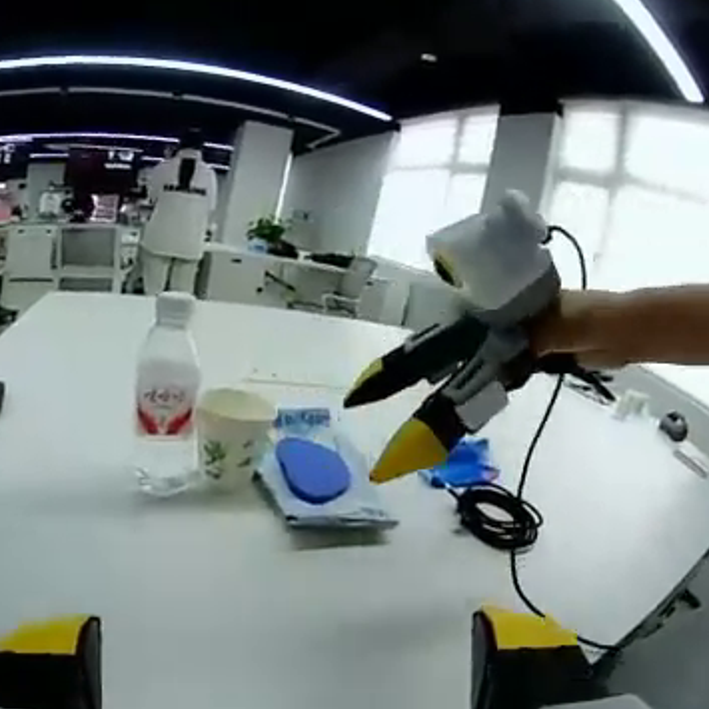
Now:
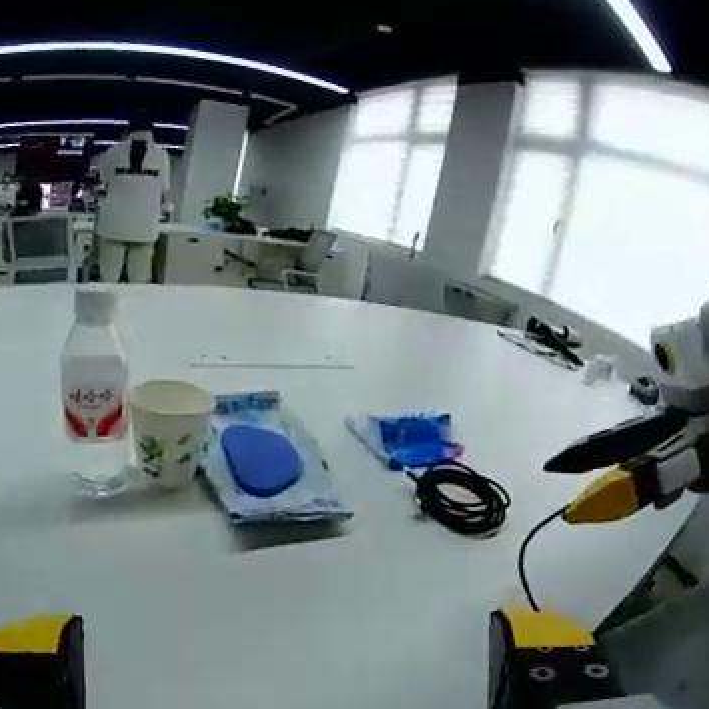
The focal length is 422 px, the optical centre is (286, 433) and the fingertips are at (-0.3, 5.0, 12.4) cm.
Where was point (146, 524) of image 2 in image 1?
[202, 521]
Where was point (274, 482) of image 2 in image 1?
[326, 490]
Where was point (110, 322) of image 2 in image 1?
[187, 329]
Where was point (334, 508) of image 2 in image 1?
[381, 516]
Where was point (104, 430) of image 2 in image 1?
[174, 429]
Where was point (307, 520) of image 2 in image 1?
[356, 525]
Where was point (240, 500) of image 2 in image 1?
[294, 504]
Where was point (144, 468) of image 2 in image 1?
[206, 470]
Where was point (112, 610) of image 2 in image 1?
[159, 599]
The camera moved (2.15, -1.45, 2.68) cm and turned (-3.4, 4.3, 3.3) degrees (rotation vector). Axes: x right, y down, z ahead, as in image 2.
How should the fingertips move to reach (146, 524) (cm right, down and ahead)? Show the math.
Match in image 1: (202, 521)
Lens distortion: too large to triangulate
Depth by eye ≈ 32.4 cm
Right of the camera ≈ -11.4 cm
Down from the camera ≈ 7.4 cm
From the fingertips = (right, down, depth) − fingertips = (-11.4, 7.4, 32.4) − (-0.3, 5.0, 12.4) = (-11.1, 2.4, 20.0) cm
Between the fingers? no
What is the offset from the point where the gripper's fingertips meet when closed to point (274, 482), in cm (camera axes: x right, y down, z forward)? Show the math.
Match in image 1: (326, 490)
Lens distortion: small
With the camera's turn undone = (326, 490) rotated by (3.4, -4.3, -3.3) degrees = (297, 463)
Disparity in x = 297 − 274 = 23 px
Pixels from centre = 297 − 286 = 11 px
Depth = (focal length × move right − pixels from centre × move ahead) / disparity = (422 × 2.15 − 11 × 2.68) / 23 = (907.3 − 29.48) / 23 = 877.82 / 23 = 38.2 cm
Right of the camera = (x − centre x) × depth / focal length = (274 − 286) × 38.2 / 422 = -1.1 cm
Down from the camera = (y − centre y) × depth / focal length = (482 − 433) × 38.2 / 422 = 4.4 cm
From the fingertips = (right, down, depth) − fingertips = (-1.1, 4.4, 38.2) − (-0.3, 5.0, 12.4) = (-0.8, -0.6, 25.8) cm
Between the fingers? no
